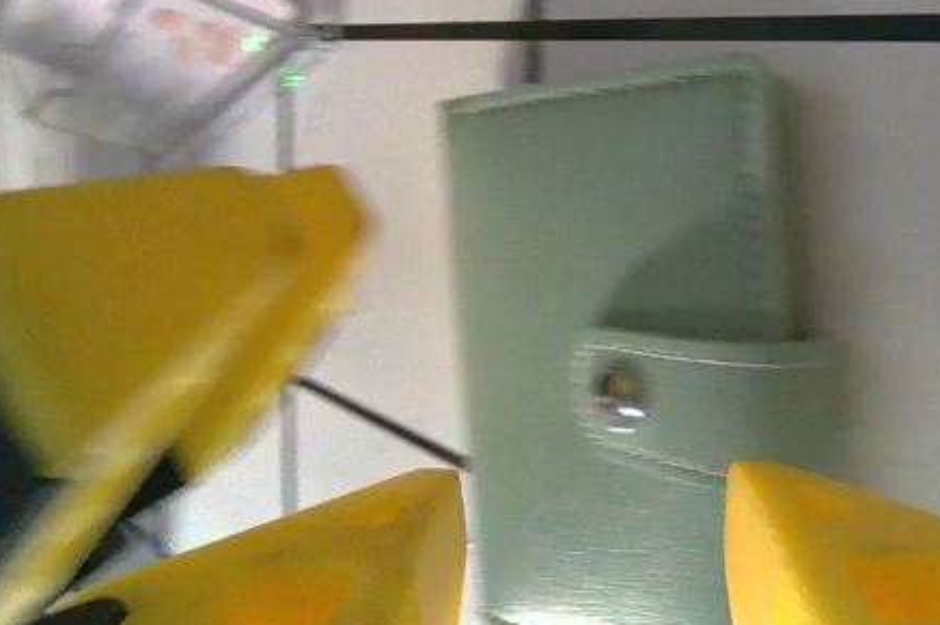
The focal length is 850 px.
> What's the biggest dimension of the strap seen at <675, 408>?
4.1cm.
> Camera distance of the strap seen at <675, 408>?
12.6cm.
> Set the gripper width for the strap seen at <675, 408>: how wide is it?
2.2cm.
